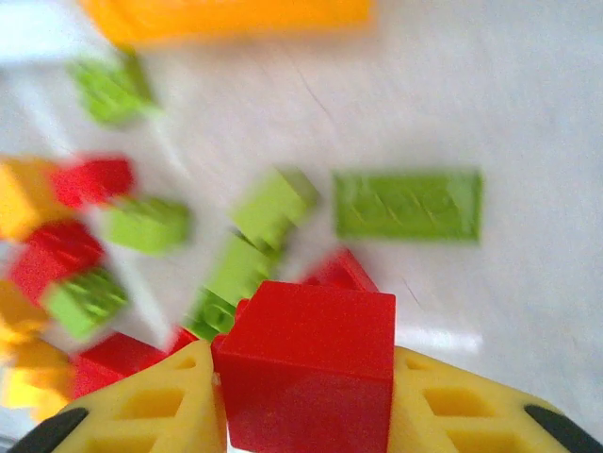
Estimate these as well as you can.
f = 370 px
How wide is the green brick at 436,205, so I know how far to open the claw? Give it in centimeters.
2.9 centimeters
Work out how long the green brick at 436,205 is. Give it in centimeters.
6.2 centimeters
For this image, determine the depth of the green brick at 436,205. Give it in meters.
0.162 meters
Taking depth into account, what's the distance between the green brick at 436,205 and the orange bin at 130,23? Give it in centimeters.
15.4 centimeters
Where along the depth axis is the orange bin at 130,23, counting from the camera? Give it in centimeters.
15.7 centimeters
